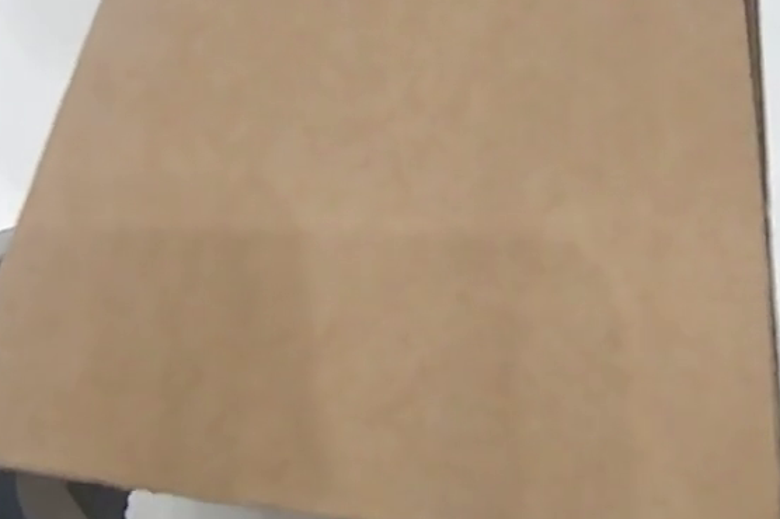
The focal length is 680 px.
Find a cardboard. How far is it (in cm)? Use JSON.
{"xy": [393, 213], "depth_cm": 7.9}
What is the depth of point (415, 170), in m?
0.082
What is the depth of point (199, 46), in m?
0.078
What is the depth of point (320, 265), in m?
0.073
